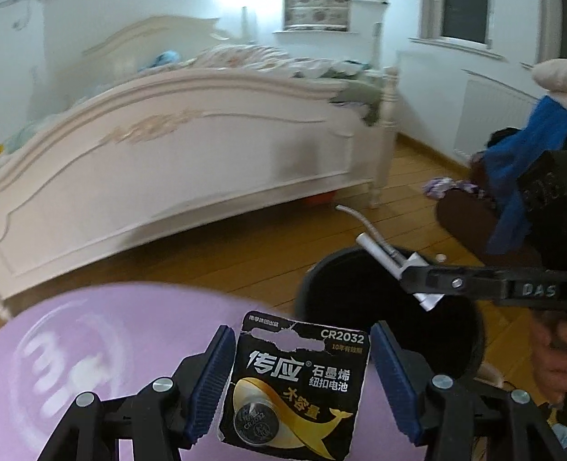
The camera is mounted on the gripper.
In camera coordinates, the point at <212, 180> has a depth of 38.1in.
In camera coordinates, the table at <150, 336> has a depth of 7.6in.
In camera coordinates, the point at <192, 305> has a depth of 8.6in.
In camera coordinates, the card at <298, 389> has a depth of 4.0in.
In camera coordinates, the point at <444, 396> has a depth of 2.2in.
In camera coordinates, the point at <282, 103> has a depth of 35.4in.
